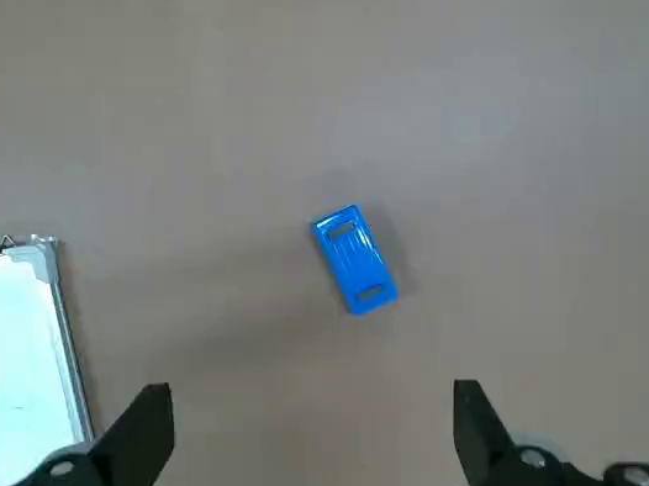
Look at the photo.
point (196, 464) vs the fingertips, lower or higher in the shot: lower
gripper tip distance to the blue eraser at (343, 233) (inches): 13.2
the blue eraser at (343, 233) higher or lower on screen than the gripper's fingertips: higher
